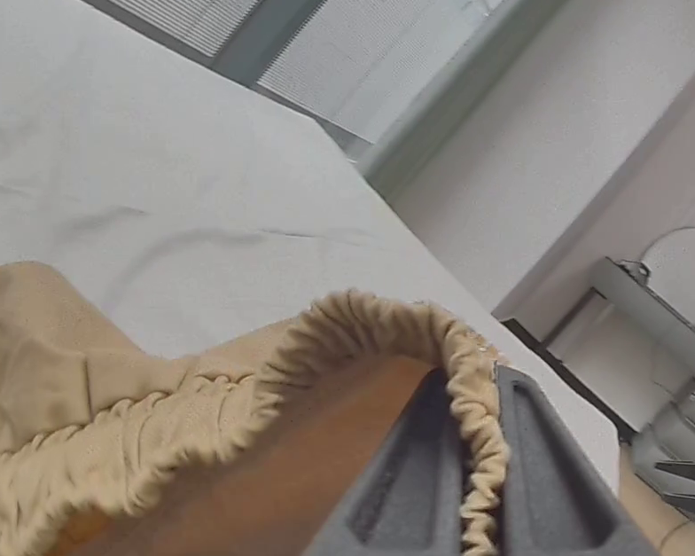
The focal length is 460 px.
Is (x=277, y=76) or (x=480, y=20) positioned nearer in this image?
(x=277, y=76)

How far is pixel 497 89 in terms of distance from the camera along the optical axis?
2029 mm

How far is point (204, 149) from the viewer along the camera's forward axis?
842 millimetres

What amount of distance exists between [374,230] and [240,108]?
0.479m

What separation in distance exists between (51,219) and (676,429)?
2602 millimetres

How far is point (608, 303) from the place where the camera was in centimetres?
234.9

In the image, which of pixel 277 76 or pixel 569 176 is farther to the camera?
pixel 569 176

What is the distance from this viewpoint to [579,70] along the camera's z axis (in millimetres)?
1824

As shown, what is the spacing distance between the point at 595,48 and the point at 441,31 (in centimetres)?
79.8

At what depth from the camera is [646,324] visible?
81.92 inches

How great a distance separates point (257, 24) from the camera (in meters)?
1.322

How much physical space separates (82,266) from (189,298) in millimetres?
125

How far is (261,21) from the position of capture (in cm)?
131.3

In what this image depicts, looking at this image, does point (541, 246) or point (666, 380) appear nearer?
point (541, 246)

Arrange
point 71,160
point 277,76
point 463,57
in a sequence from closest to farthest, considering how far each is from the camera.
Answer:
1. point 71,160
2. point 277,76
3. point 463,57

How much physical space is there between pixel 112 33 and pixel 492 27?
152.7 centimetres

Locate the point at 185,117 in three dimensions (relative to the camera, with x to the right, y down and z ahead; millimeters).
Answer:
(-335, -300, 886)

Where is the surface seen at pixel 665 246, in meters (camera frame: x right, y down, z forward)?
(1.807, -0.084, 2.262)

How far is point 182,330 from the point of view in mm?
496

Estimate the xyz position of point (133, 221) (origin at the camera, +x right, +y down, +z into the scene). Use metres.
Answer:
(-0.260, -0.056, 0.554)

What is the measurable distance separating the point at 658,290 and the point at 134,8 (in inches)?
109.66

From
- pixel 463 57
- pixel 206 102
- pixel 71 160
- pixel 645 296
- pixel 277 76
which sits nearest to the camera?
pixel 71 160

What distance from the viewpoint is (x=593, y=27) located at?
1.769 metres
